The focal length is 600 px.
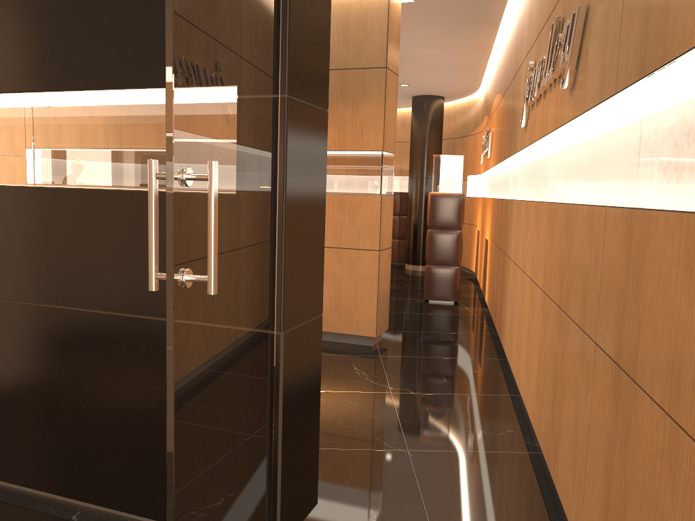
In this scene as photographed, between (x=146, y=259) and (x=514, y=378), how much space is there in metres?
3.42

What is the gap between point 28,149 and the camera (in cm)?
261

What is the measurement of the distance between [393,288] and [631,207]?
24.4ft

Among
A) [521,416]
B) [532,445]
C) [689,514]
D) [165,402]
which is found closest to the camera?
[689,514]

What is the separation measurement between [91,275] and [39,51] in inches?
38.1

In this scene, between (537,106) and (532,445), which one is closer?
(532,445)

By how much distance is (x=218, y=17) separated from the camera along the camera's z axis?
5.17 ft

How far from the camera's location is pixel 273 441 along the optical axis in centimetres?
232

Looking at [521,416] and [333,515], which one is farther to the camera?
[521,416]

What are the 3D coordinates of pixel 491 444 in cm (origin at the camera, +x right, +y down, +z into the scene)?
(86, 110, 360)

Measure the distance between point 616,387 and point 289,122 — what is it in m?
1.45

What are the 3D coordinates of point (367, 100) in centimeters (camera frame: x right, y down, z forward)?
(18, -147, 552)

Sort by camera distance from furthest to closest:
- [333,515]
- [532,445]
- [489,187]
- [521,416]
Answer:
[489,187] > [521,416] > [532,445] > [333,515]

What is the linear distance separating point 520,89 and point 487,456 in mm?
3141

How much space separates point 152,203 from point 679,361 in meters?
1.34

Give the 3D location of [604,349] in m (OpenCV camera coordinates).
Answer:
(0.91, 0.32, 2.14)

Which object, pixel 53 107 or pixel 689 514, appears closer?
pixel 689 514

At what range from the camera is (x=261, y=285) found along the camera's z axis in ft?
6.79

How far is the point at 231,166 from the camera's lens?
172 cm

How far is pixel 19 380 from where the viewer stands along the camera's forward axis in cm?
276

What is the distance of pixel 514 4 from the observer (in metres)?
5.94

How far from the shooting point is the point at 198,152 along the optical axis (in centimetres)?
149

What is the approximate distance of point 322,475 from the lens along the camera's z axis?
10.3ft
